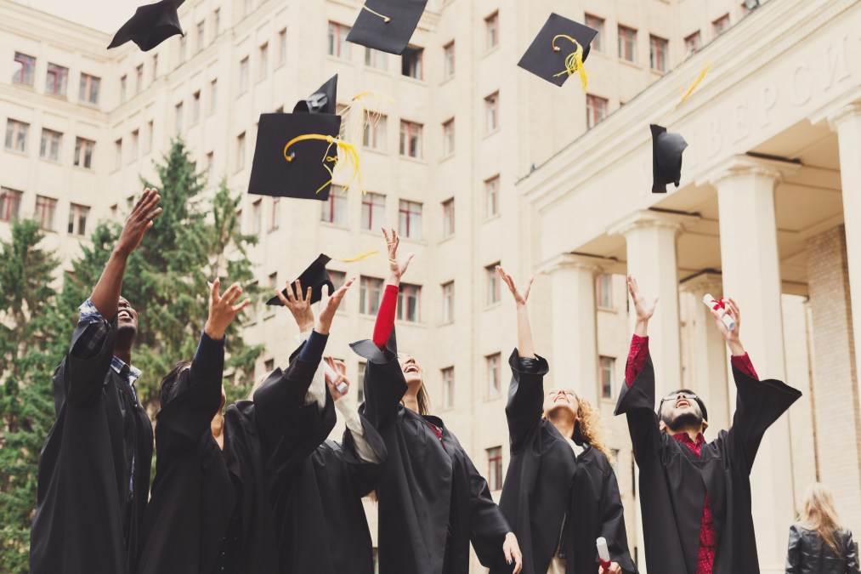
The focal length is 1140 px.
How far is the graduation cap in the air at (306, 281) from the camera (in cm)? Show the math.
Edges: (271, 305), (327, 255)
Real size ≈ 42.2 cm
Size in the image = sqrt((327 - 271)^2 + (305 - 255)^2) = 75 px
Depth = focal length * real size / size in the image = 1140 * 42.2 / 75 = 641.4 cm
